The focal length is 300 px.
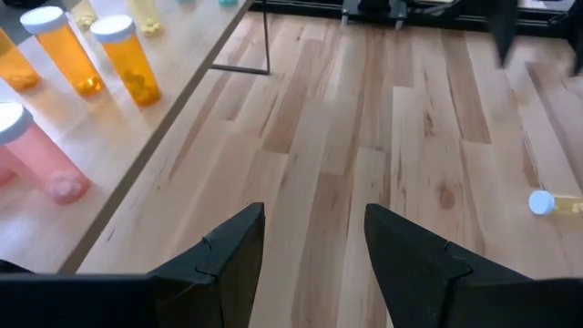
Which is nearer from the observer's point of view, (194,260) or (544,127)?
(194,260)

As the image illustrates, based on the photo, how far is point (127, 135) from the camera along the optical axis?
0.21 metres

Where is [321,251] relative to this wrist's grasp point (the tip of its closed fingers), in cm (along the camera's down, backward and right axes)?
(6.9, -19.8, 1.9)

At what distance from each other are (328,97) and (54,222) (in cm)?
36.9

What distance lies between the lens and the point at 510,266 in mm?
293

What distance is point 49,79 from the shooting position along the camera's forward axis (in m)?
0.25

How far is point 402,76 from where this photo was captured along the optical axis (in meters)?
0.48

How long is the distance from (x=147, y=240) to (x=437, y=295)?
0.32 metres

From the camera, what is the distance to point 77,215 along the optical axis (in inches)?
6.84

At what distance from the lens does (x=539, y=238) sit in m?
0.31

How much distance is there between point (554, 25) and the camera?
532 mm

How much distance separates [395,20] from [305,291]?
1.720 ft

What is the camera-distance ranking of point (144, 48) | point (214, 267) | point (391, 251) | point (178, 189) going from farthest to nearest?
1. point (178, 189)
2. point (144, 48)
3. point (391, 251)
4. point (214, 267)

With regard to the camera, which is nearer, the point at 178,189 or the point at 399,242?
the point at 399,242

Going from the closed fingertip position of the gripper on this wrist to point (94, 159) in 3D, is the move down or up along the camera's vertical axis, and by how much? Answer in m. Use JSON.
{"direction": "up", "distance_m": 0.024}

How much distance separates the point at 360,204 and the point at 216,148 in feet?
0.66

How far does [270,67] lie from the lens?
489mm

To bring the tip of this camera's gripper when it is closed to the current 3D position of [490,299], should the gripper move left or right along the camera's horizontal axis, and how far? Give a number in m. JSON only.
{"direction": "right", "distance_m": 0.024}

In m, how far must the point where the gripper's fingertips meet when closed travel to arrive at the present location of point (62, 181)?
0.16

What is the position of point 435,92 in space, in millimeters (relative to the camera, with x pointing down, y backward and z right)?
(-115, -457, 222)

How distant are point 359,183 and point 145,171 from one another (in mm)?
269

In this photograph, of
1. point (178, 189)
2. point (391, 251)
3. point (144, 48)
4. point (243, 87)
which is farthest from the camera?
point (243, 87)

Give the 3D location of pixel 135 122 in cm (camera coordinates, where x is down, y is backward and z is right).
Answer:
(-3.3, -22.0, -11.9)

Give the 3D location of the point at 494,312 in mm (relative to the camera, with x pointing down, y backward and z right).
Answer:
(25, -50, 34)

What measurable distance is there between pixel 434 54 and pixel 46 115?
554 mm

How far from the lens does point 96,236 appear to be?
17.3cm
